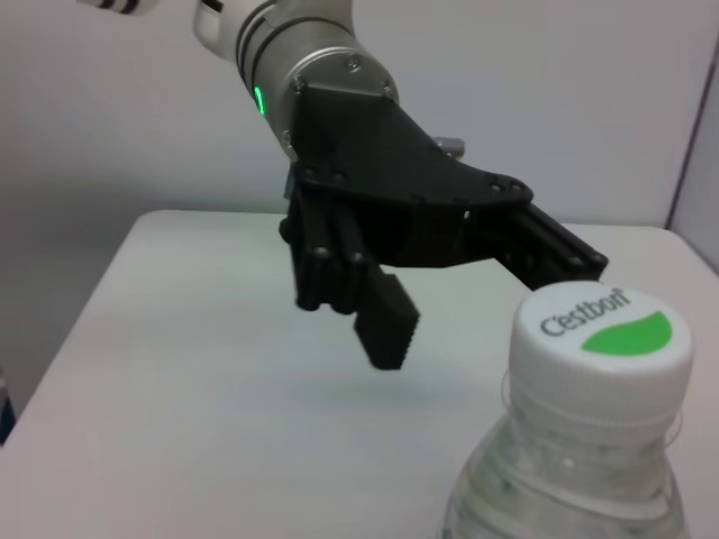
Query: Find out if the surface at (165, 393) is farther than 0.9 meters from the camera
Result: No
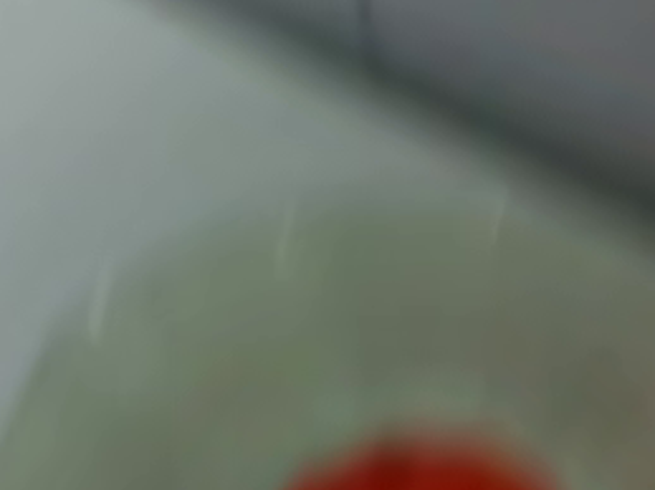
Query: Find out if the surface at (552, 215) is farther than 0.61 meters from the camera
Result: No
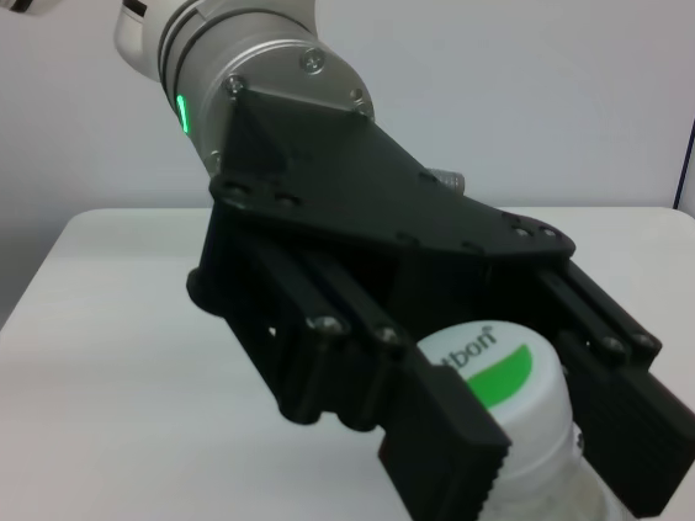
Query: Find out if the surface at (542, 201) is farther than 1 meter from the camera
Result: No
